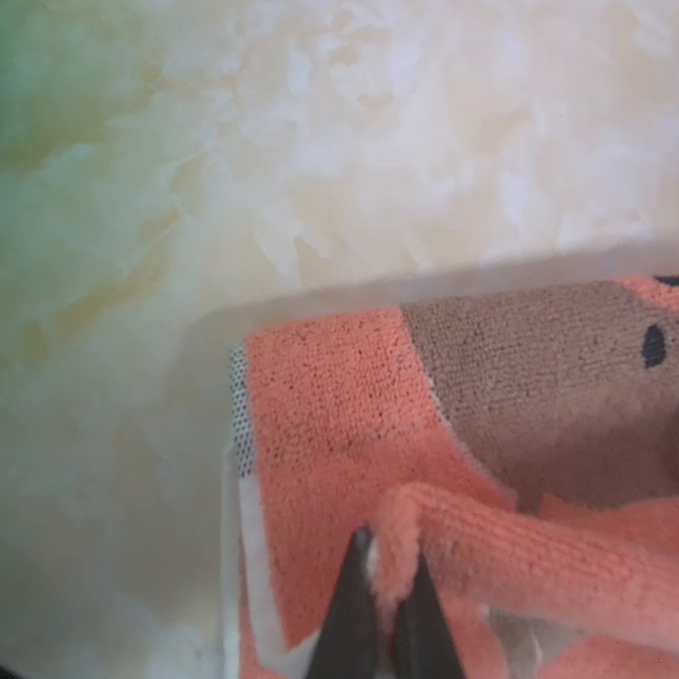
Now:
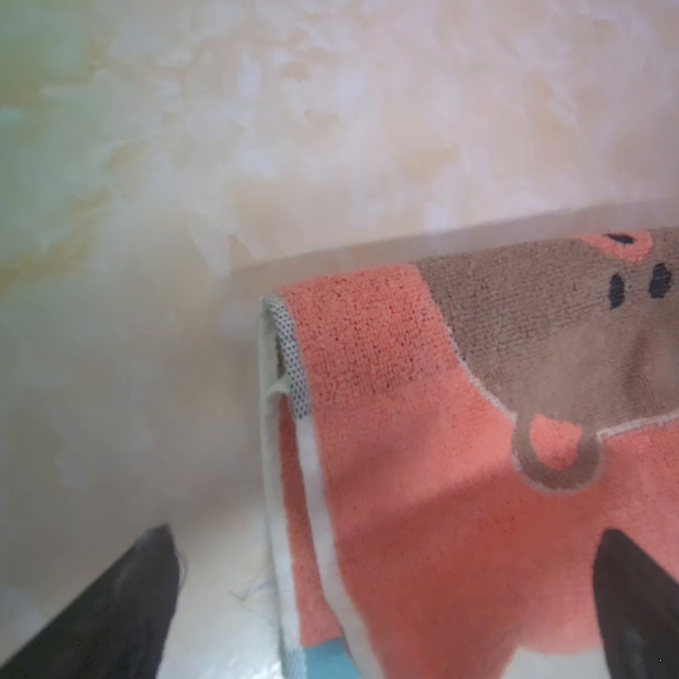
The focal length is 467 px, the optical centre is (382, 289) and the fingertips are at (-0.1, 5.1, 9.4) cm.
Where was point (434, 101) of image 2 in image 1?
[496, 59]
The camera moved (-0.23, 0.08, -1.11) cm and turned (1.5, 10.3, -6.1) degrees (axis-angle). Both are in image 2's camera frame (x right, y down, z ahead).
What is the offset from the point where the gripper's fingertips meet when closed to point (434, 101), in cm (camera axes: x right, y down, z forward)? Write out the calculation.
In image 1: (496, 59)
Lens distortion: small, but non-square pixels can throw off triangulation
Depth ~ 18.3 cm
Right of the camera ~ 2.0 cm
Down from the camera ~ -6.9 cm
Offset = (right, down, depth) - fingertips = (2.0, -6.9, 18.3) - (-0.1, 5.1, 9.4) = (2.1, -12.0, 8.9) cm
Between the fingers? no
